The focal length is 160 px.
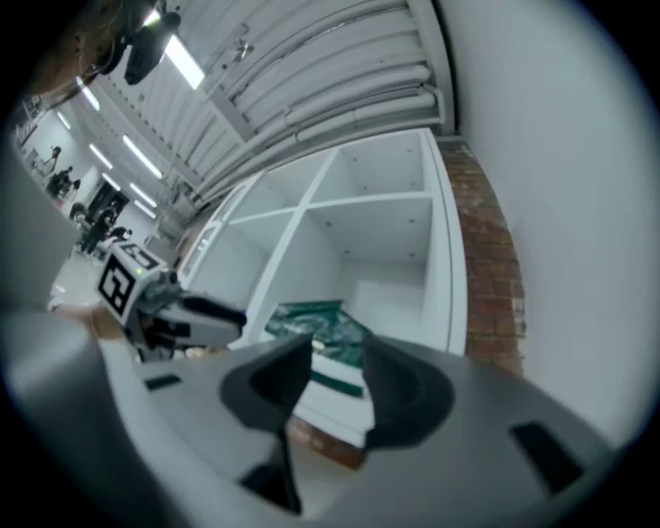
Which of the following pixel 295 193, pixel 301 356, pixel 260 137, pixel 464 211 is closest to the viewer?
pixel 301 356

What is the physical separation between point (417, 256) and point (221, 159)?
2752 mm

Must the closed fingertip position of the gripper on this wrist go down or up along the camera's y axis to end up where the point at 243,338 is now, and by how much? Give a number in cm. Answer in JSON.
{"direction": "down", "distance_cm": 8.2}

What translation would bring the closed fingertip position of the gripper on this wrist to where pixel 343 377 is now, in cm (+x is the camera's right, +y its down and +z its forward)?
(1.7, 7.8, 4.2)

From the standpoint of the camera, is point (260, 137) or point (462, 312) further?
point (260, 137)

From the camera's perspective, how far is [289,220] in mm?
400

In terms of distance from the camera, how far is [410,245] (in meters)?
0.344

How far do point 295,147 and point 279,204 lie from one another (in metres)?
0.786

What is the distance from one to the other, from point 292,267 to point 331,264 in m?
0.160

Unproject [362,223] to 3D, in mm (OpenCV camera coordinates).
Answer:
(60, -79, 326)

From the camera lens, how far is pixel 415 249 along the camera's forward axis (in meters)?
0.348

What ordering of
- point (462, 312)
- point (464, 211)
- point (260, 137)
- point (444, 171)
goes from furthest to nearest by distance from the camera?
point (260, 137)
point (464, 211)
point (444, 171)
point (462, 312)

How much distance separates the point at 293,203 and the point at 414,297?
0.714 meters

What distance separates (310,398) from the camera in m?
0.153

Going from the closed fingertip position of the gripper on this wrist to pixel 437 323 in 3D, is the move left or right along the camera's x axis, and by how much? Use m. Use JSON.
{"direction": "right", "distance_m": 0.119}

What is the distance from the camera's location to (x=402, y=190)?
1.731 feet

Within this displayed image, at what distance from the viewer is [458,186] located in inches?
21.66

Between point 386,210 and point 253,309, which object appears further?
point 386,210

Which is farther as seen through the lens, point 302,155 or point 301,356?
point 302,155

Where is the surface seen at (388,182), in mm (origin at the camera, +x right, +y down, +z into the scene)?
(197, -287, 520)

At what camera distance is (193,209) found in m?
2.531

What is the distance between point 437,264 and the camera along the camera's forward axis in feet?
0.576

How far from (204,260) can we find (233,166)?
7.176ft

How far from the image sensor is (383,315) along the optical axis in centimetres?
38.7

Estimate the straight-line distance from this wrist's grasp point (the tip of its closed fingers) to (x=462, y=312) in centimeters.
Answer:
14.6

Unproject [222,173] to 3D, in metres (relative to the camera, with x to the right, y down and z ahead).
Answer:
(-1.814, -1.398, 2.006)

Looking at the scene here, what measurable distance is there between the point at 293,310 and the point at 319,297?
18.9 cm
